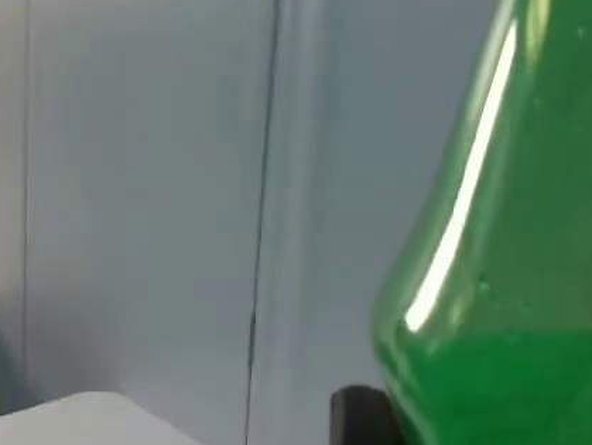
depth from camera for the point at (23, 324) 99 centimeters from the camera.
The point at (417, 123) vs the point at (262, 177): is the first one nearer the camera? Yes
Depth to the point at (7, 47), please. The point at (7, 47) sits about 96 centimeters away.
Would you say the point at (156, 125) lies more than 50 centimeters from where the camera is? Yes
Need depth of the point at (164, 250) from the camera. About 78 centimeters.
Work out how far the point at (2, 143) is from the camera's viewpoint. About 99 centimeters from the camera.
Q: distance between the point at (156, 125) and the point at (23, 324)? Looks like 35 centimeters.
